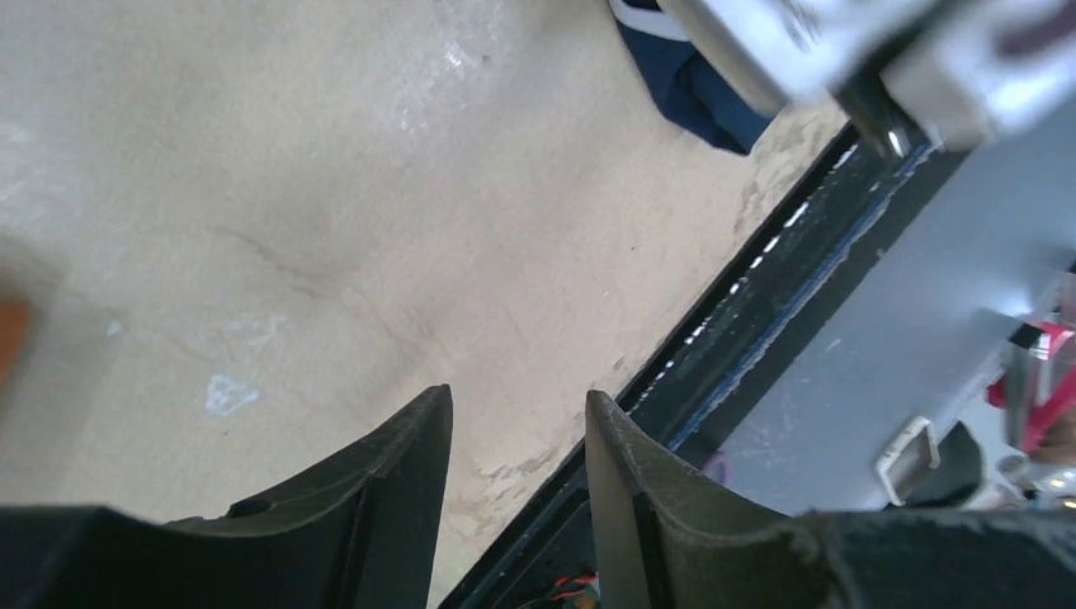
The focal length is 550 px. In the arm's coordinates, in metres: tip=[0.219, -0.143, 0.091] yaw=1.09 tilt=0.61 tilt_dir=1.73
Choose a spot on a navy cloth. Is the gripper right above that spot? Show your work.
Navy cloth: pixel (697, 100)
Spot straight below the gripper: (418, 279)
Gap right in the image: about 0.122 m
Gap up in the image: about 0.061 m
Image right, in the arm's axes = (cos(yaw), sin(yaw)) = (cos(1.09), sin(1.09)) = (0.462, 0.887)
Image up, in the arm's axes = (-sin(yaw), cos(yaw)) = (-0.887, 0.462)
Move = gap right * image right + gap up * image up = 0.122 * (0.462, 0.887) + 0.061 * (-0.887, 0.462) = (0.002, 0.136) m
Target = tip + move = (0.219, -0.143) + (0.002, 0.136) = (0.221, -0.007) m
Distance to move = sqrt(0.002^2 + 0.136^2) = 0.136 m
Lined up (within 0.02 m)? 0.136 >= 0.02, so no
